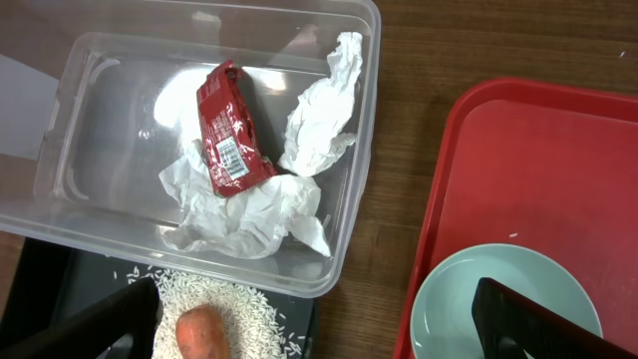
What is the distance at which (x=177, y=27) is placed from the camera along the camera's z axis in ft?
0.959

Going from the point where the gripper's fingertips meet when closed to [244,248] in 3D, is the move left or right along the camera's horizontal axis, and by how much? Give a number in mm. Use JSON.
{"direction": "left", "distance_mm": 56}

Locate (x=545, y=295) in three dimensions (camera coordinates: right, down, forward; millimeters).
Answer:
(173, 88, 244)

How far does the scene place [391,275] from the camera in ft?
0.905

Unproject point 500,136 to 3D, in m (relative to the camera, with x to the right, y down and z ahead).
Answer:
(0.153, -0.038, 0.272)

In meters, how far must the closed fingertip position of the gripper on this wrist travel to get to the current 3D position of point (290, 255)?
0.172

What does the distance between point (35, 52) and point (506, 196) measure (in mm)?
437

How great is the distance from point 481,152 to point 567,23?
137mm

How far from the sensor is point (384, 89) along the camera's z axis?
0.967 ft

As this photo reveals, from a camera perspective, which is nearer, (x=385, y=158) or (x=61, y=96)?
(x=385, y=158)

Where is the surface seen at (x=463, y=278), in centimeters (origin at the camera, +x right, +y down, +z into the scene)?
(11.7, 8.0, 26.3)

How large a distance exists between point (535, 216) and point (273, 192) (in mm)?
215

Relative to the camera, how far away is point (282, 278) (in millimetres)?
201

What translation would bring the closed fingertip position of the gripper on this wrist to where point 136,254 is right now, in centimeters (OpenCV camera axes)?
(-11.8, 1.4, 11.3)

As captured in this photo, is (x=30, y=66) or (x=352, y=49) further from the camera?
(x=30, y=66)

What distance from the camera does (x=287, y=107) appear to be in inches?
11.76

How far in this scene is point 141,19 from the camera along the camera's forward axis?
29.0cm

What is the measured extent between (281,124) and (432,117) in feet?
0.443

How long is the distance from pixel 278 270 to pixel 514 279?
188 millimetres

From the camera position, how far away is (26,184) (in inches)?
12.17

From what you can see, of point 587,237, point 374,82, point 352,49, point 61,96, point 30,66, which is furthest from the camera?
point 61,96

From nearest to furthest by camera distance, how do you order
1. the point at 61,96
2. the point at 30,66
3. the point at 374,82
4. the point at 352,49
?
1. the point at 374,82
2. the point at 352,49
3. the point at 30,66
4. the point at 61,96

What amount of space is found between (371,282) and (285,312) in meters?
0.079

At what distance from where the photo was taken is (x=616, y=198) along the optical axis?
254 mm

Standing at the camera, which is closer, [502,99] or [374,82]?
[374,82]

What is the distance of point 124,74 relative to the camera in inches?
12.97

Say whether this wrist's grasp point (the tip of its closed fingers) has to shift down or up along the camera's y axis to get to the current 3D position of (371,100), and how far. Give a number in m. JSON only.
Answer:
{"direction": "up", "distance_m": 0.081}
